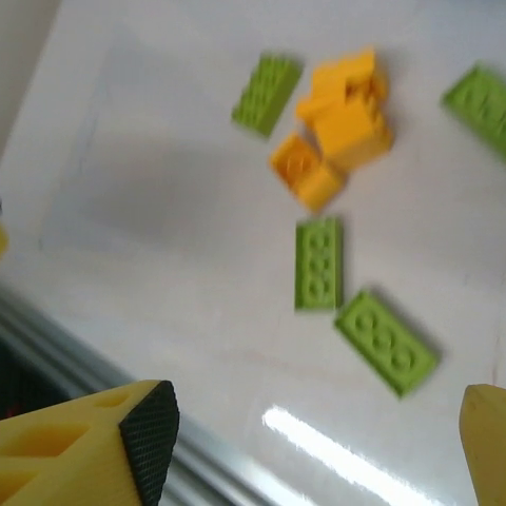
If the image were cropped to keep only x >= width / 2, would the green brick at pixel (x=393, y=350) be cut out?
A. yes B. no
B.
With image rows numbered from the top starting at zero, is the row number of the green brick at pixel (x=393, y=350) smaller than that of the green lego at pixel (x=274, y=79)?
A. yes B. no
B.
If a vertical crop line were drawn between the green lego at pixel (x=274, y=79) and the green brick at pixel (x=393, y=350), which side, left or right, should you keep to retain the green brick at pixel (x=393, y=350)?
A. right B. left
A.
